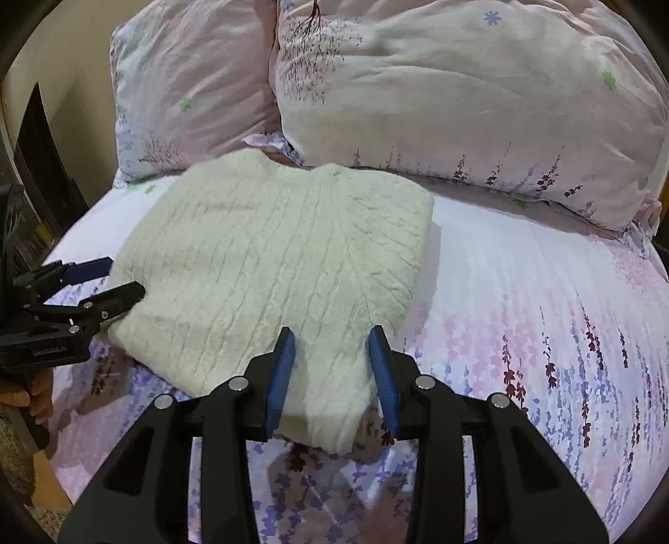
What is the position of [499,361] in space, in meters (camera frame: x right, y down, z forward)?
(0.106, 0.056, 0.131)

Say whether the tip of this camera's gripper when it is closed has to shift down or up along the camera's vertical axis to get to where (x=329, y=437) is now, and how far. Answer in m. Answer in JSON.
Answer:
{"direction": "down", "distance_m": 0.037}

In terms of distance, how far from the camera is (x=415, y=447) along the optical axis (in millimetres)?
107

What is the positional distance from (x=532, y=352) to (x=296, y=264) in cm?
16.7

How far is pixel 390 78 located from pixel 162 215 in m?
0.234

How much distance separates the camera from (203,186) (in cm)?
19.0

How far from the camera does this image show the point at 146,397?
12.7 cm

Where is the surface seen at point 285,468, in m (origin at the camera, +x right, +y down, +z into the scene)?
(-0.024, 0.102, 0.105)

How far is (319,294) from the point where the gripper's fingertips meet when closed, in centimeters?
2.7

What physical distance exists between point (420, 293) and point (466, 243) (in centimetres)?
7.4

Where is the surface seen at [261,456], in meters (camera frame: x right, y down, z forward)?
(-0.039, 0.099, 0.109)

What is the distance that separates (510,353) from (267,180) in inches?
8.88

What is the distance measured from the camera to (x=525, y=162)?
185 mm

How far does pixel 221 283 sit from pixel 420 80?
23.1 cm

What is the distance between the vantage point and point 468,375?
0.129m

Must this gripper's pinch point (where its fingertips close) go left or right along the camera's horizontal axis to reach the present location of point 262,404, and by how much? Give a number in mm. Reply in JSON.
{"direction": "left", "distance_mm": 23}

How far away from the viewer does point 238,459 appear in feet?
0.153

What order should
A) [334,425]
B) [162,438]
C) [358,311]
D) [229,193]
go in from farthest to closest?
[229,193] → [358,311] → [334,425] → [162,438]

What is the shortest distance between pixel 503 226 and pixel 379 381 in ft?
0.711

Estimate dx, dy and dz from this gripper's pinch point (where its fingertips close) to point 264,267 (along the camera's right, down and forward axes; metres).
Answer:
(-0.039, -0.040, 0.009)

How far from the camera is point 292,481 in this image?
0.326 feet

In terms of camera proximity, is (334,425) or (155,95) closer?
(334,425)

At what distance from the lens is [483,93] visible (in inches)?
6.09

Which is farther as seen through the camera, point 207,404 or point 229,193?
point 229,193

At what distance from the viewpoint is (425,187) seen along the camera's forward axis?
26.0cm

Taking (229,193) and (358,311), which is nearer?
(358,311)

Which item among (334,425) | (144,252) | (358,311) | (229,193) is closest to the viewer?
(334,425)
